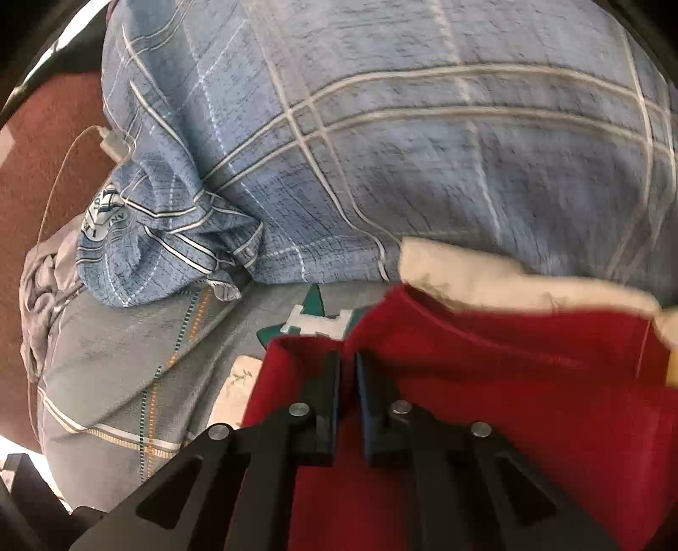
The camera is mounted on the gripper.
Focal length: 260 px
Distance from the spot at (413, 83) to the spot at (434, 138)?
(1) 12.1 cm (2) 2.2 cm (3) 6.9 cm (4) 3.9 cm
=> 2
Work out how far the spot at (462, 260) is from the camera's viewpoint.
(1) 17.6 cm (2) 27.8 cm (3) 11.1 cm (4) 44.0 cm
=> 3
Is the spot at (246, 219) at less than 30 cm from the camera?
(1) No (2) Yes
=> 2
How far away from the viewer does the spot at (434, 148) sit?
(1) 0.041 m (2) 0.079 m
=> 2
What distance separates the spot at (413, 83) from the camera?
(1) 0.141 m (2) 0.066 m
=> 2
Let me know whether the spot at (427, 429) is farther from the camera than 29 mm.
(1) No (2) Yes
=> 2
